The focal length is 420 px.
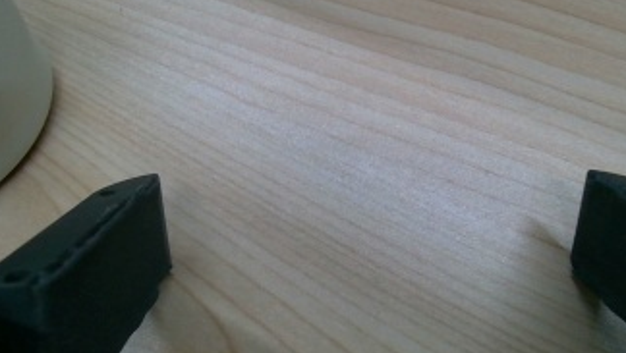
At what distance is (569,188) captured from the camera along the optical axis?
103 mm

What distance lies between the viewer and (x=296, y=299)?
0.312ft

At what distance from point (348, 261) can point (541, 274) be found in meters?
0.045

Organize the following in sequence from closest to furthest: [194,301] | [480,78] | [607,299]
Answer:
1. [607,299]
2. [194,301]
3. [480,78]

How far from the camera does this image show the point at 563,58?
12.0 cm

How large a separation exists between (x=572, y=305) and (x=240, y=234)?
7.7 cm

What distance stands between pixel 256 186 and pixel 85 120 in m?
0.052

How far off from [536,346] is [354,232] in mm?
46

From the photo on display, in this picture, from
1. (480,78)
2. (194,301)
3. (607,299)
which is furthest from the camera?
(480,78)

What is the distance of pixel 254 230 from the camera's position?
0.102 metres

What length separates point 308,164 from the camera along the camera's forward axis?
109mm

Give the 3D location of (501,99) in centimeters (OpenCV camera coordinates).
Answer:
(5.3, -2.2, 11.5)

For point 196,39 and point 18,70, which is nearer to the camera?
point 18,70

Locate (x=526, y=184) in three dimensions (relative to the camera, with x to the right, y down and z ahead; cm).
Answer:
(5.4, 0.2, 10.4)

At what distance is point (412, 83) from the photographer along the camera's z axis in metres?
0.118

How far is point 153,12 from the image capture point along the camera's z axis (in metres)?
0.133

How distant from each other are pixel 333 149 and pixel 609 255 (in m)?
0.064

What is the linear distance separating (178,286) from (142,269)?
0.081 ft

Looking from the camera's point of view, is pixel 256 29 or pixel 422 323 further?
pixel 256 29

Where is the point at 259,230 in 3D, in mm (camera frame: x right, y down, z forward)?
(-13, 13, 102)

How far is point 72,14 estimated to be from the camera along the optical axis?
13.3cm

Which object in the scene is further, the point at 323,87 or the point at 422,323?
the point at 323,87

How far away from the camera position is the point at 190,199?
0.106 metres
